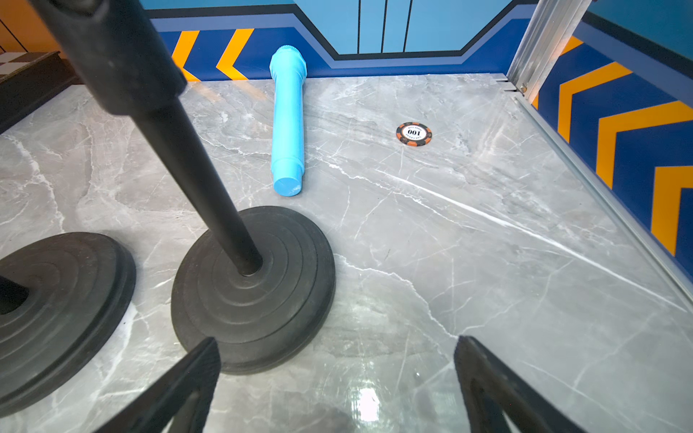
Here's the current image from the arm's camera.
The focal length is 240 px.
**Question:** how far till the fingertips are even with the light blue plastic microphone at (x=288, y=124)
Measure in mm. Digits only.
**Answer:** 193

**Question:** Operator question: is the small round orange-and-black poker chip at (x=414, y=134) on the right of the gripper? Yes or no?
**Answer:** yes

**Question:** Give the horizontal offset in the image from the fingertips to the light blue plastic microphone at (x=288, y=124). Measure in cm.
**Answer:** 5.4 to the left

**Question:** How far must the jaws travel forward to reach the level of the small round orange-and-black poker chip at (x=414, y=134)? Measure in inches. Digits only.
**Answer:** 9.0

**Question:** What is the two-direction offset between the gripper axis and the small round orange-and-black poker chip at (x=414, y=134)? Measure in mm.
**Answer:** 85 to the right, 37 up

